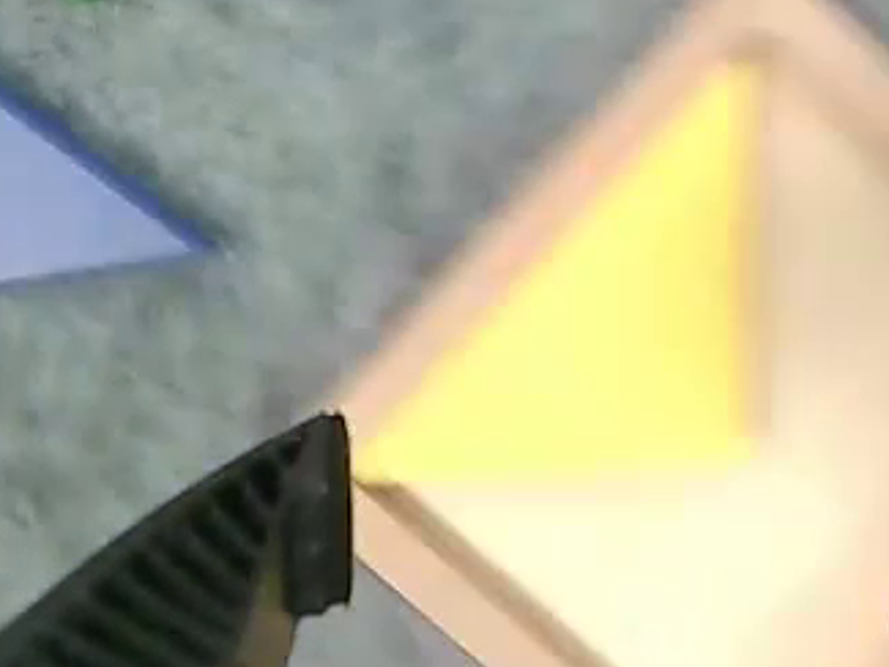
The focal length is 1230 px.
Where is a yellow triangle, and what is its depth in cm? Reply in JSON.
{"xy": [600, 329], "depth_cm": 21.5}
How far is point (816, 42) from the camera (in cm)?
20.3
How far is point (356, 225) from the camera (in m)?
0.219
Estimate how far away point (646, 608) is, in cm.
22.4
